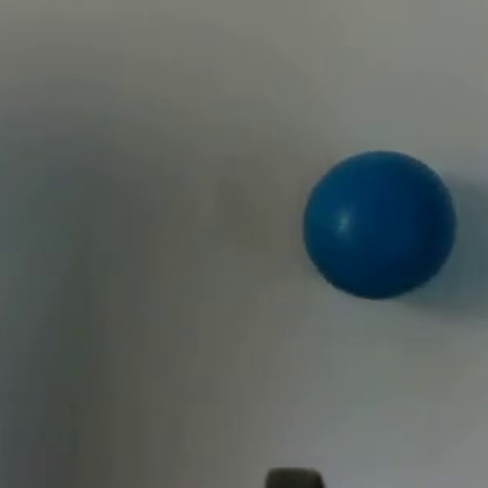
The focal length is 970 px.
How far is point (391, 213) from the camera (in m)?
0.269
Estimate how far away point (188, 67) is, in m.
0.314
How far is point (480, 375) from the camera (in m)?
0.306
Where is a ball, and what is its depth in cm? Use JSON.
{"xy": [377, 224], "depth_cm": 26.9}
